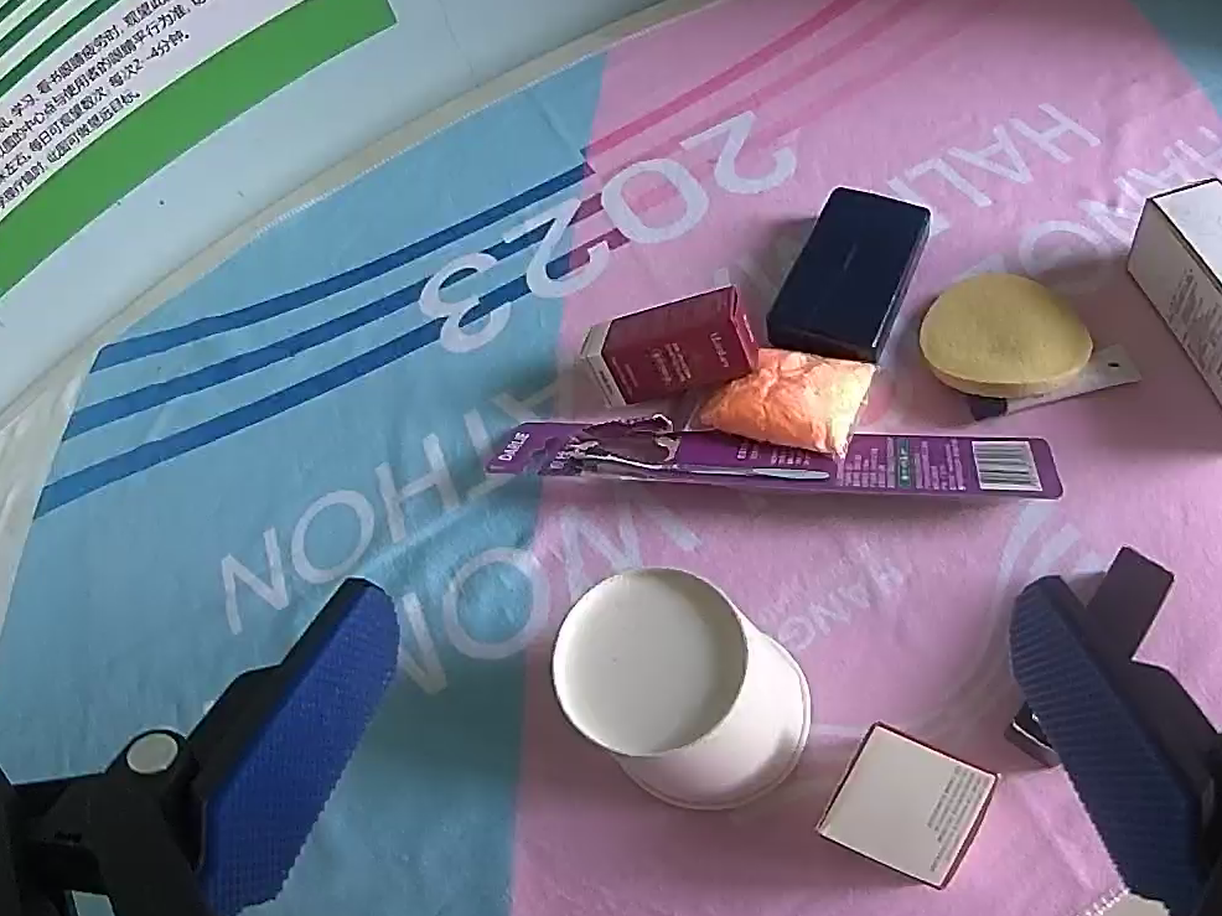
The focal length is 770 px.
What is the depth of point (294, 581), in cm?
31.5
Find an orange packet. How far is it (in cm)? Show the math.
Position in the image: (788, 400)
Opposite edges: (725, 384), (858, 412)
Apparent span = sqrt((858 - 725)**2 + (412 - 384)**2) = 136 px
Actual span ~ 5.5 cm
Distance from the camera = focal length * actual span / apparent span = 770 * 5.5 / 136 = 31.1 cm
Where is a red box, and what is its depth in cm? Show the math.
Position in the image: (671, 346)
Opposite edges: (580, 378), (750, 329)
Apparent span = sqrt((750 - 580)**2 + (378 - 329)**2) = 177 px
Actual span ~ 7.6 cm
Distance from the camera = focal length * actual span / apparent span = 770 * 7.6 / 177 = 33.1 cm
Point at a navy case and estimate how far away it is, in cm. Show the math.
Position in the image: (852, 273)
Opposite edges: (797, 256), (902, 297)
Apparent span = sqrt((902 - 797)**2 + (297 - 256)**2) = 113 px
Actual span ~ 5.1 cm
Distance from the camera = focal length * actual span / apparent span = 770 * 5.1 / 113 = 34.8 cm
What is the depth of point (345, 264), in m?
0.436
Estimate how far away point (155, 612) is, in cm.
31.7
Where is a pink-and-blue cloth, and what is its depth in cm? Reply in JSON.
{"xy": [949, 108], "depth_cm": 41.7}
